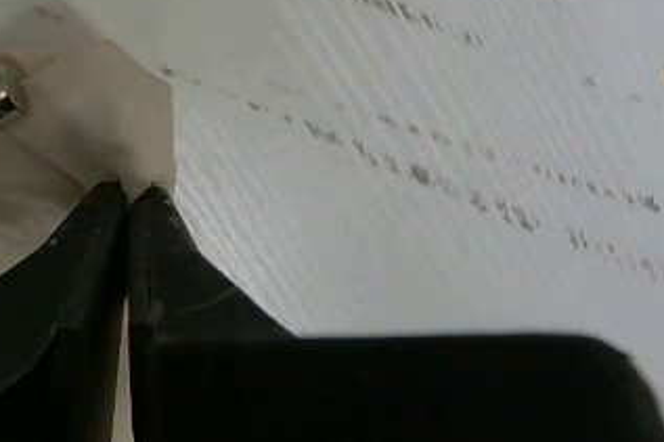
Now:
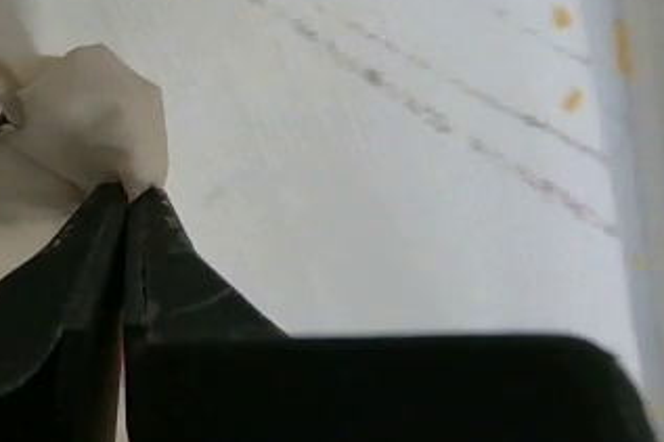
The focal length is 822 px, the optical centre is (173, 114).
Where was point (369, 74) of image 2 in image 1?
[415, 172]
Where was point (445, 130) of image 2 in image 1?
[529, 227]
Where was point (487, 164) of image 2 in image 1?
[595, 260]
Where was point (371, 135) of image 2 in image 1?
[429, 241]
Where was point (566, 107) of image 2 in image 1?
out of view
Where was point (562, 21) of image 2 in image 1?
out of view
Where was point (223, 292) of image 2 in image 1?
on the gripper
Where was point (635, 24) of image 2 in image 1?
out of view
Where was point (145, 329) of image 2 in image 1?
on the gripper
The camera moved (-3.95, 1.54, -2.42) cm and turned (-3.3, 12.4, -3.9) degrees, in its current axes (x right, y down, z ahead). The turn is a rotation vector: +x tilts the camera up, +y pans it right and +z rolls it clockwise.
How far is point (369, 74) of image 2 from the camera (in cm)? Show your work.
In image 1: (415, 172)
Lens distortion: small
Corrected for the turn = (415, 172) rotated by (3.3, -12.4, 3.9) degrees = (228, 133)
Shift in x = 228 − 369 = -141 px
Pixels from centre = 228 − 173 = 55 px
Depth = (focal length × move right − pixels from centre × move ahead) / shift = (822 × (-3.95) − 55 × (-2.42)) / (-141) = (-3246.9 − (-133.1)) / (-141) = -3113.8 / (-141) = 22.1 cm
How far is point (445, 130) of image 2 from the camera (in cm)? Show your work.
In image 1: (529, 227)
Lens distortion: small
Corrected for the turn = (529, 227) rotated by (3.3, -12.4, 3.9) degrees = (325, 190)
Shift in x = 325 − 445 = -120 px
Pixels from centre = 325 − 173 = 152 px
Depth = (focal length × move right − pixels from centre × move ahead) / shift = (822 × (-3.95) − 152 × (-2.42)) / (-120) = (-3246.9 − (-367.84)) / (-120) = -2879.06 / (-120) = 24.0 cm
